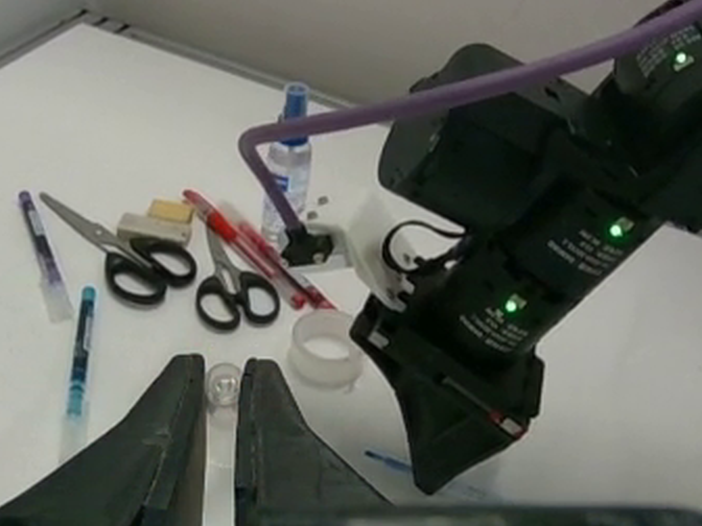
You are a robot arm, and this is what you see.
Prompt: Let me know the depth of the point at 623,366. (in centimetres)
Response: 58.2cm

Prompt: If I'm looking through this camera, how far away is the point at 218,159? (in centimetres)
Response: 69.7cm

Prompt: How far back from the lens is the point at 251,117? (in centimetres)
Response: 75.8cm

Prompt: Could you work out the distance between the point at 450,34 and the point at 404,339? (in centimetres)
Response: 48.6cm

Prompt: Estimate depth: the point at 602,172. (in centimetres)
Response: 34.0cm

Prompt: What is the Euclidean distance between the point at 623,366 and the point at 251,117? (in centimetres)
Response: 38.8cm

